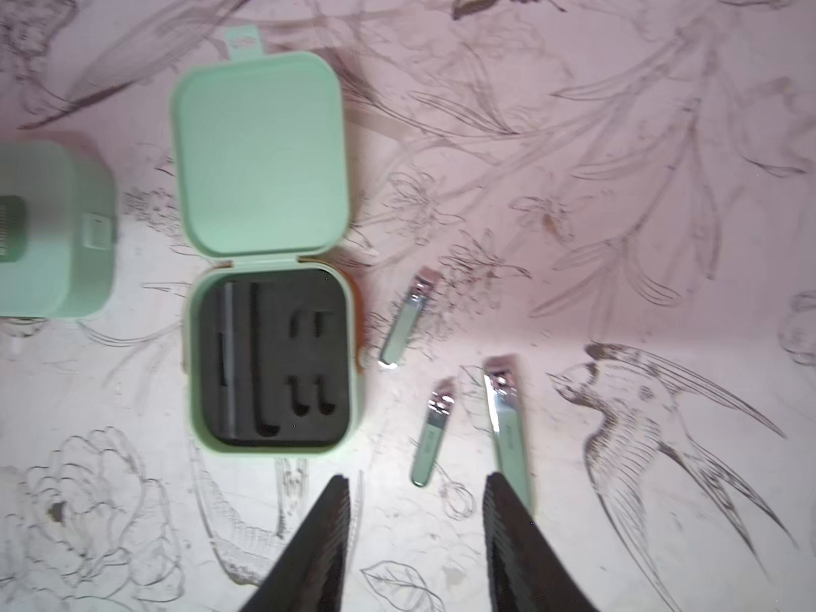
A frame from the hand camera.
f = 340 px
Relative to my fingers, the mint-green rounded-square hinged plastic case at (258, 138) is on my left.
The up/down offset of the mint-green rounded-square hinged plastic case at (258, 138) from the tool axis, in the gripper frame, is 7.5 centimetres up.
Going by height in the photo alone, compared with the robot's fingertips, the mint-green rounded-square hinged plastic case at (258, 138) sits higher.
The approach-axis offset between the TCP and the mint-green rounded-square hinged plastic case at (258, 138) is 17.4 centimetres.
